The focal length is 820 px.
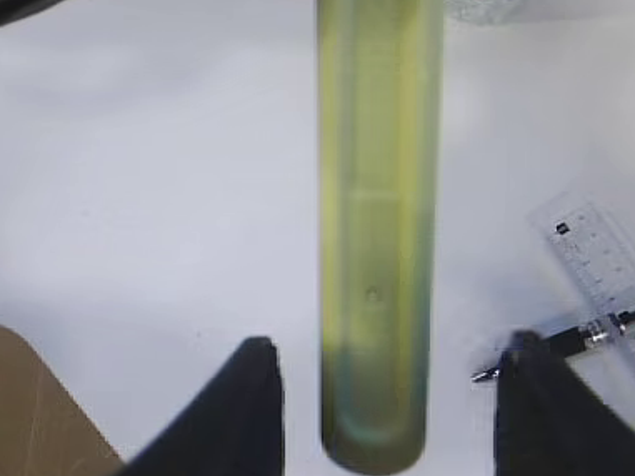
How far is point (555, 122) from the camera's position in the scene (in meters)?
0.415

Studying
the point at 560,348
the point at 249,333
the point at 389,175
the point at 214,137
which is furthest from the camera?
the point at 214,137

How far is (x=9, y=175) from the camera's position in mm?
485

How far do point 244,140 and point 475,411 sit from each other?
0.192 meters

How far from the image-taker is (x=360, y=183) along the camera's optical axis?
4.26 inches

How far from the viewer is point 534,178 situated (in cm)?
40.8

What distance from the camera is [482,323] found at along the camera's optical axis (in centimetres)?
39.3

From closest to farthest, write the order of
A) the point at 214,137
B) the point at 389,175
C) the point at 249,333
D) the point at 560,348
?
the point at 389,175
the point at 560,348
the point at 249,333
the point at 214,137

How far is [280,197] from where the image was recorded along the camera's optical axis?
0.441 meters

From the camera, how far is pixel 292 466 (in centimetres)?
39.5

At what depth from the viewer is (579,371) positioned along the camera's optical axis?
0.376 metres

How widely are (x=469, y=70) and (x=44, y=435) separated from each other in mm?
291

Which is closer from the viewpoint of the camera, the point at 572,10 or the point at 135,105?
the point at 572,10

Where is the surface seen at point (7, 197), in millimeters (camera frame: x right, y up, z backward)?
(-173, 24, -481)

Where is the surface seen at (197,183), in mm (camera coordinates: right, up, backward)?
(-65, 30, -455)

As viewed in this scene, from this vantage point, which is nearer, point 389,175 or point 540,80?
point 389,175

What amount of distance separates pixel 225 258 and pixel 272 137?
7.2cm

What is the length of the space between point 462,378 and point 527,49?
181mm

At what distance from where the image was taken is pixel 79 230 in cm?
46.3

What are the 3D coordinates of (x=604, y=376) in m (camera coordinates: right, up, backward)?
(0.131, -0.064, -0.371)

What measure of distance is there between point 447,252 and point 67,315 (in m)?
0.202

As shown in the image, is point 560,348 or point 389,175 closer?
point 389,175

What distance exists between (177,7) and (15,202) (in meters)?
0.146
